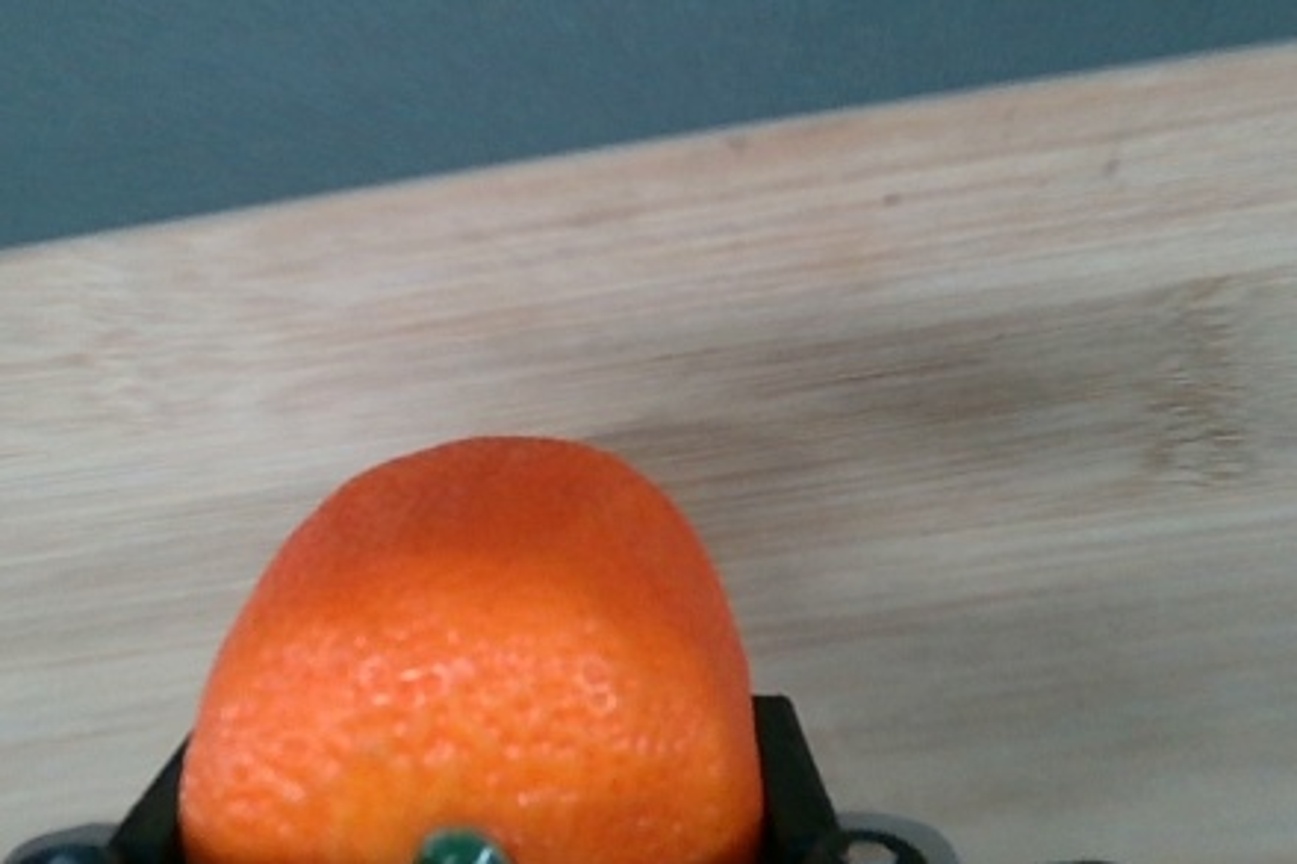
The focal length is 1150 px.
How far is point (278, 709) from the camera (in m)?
0.115
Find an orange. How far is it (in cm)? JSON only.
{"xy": [470, 794], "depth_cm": 11.0}
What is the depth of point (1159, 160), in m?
0.184
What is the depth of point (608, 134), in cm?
20.1
